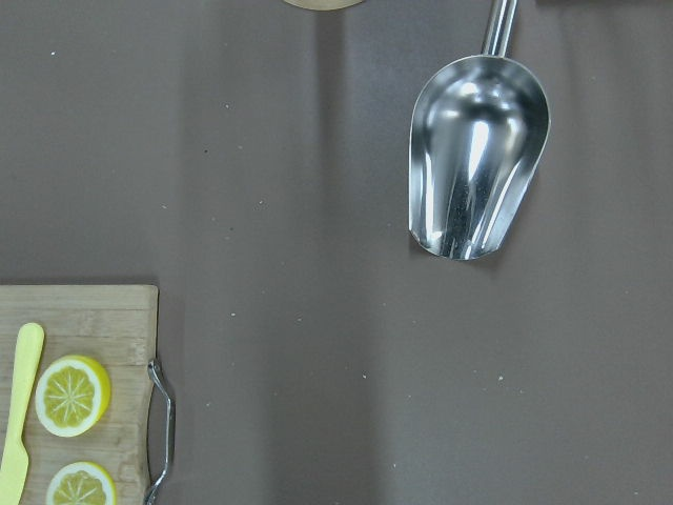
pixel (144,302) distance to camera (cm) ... 39.4
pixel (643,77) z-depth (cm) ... 37.7
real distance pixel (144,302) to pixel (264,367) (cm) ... 11.1
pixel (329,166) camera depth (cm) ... 40.3
